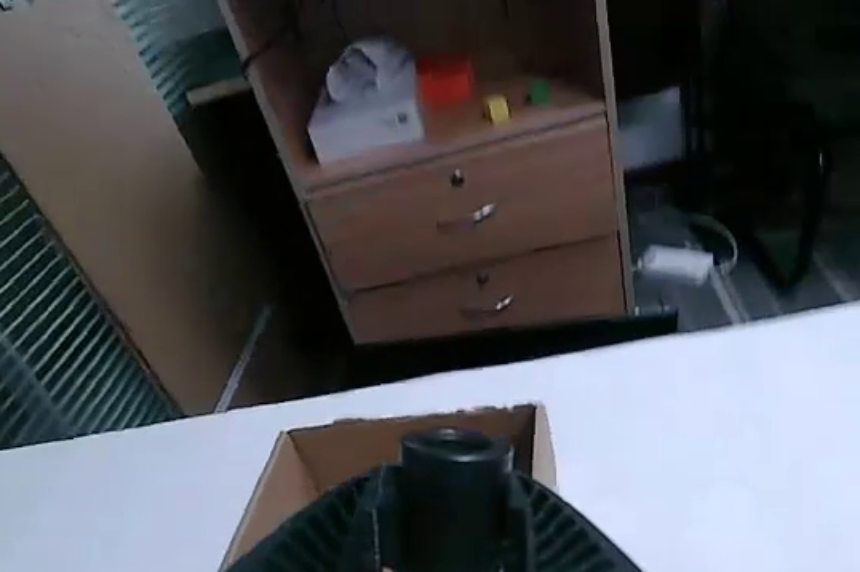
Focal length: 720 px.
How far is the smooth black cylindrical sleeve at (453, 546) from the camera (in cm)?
12.6
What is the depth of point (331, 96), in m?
1.093
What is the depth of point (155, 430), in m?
0.525
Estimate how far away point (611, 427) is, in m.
0.413
